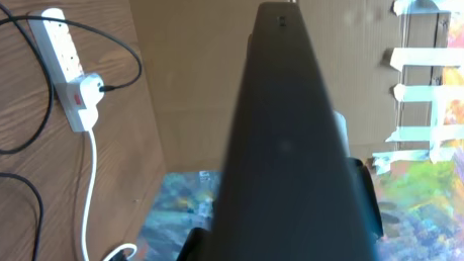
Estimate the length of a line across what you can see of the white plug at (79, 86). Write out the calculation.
Real size ≈ 18.4 cm
Edge pixels: (51, 21), (95, 123)
Size in pixels = sqrt((95 - 51)^2 + (123 - 21)^2) = 111 px
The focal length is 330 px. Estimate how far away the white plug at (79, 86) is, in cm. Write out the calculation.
Distance = focal length * real size / size in pixels = 330 * 18.4 / 111 = 54.7 cm
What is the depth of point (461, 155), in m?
1.065
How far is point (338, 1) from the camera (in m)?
0.875
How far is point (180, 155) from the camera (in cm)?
106.3
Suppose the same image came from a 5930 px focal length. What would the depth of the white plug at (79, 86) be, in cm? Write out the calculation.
Distance = focal length * real size / size in pixels = 5930 * 18.4 / 111 = 983.0 cm
